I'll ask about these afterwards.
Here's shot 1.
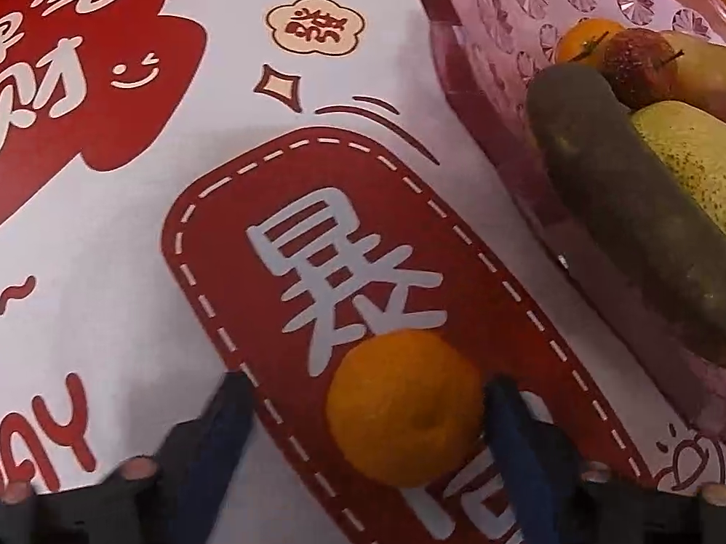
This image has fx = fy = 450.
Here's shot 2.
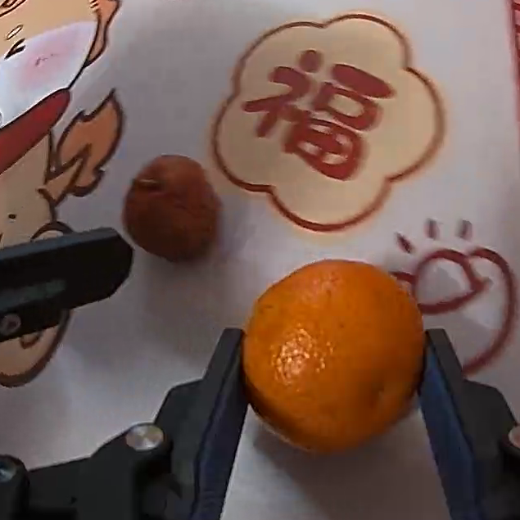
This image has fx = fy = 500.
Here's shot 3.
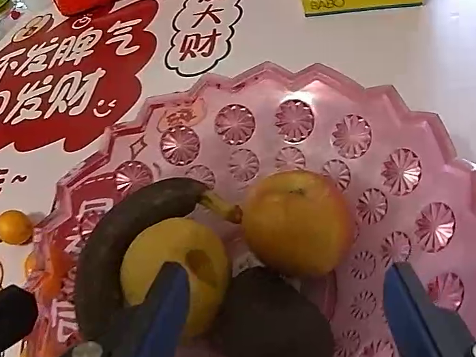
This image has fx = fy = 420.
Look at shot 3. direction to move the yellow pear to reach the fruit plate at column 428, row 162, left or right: right
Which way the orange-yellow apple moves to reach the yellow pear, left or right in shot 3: left.
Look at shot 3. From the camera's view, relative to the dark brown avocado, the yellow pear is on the left.
